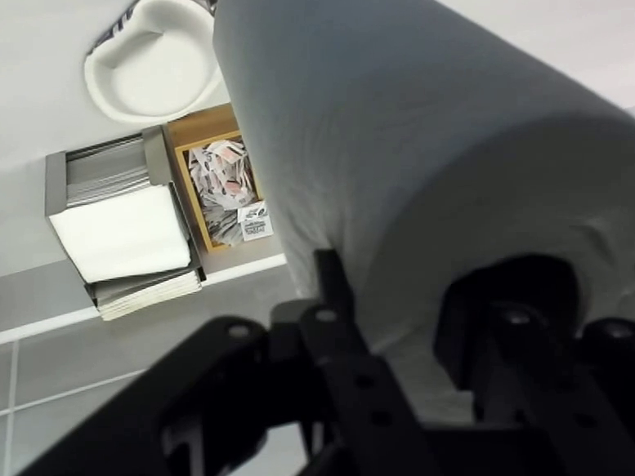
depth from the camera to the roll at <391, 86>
14.8 cm
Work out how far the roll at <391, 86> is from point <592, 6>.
76.8 cm
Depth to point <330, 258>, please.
15.9 cm
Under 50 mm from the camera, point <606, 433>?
Nope
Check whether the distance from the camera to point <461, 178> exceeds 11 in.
Nope
